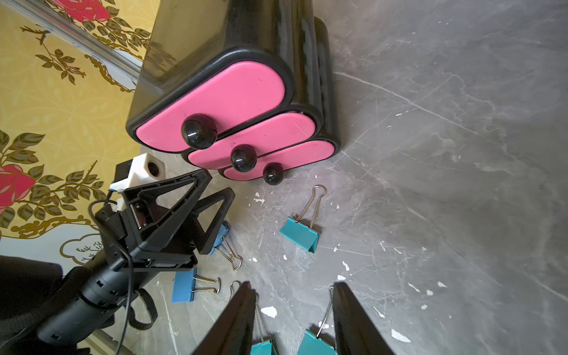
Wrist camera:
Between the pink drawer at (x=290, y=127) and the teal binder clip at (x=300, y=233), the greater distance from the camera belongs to the teal binder clip.
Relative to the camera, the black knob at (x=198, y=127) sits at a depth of 18 cm.
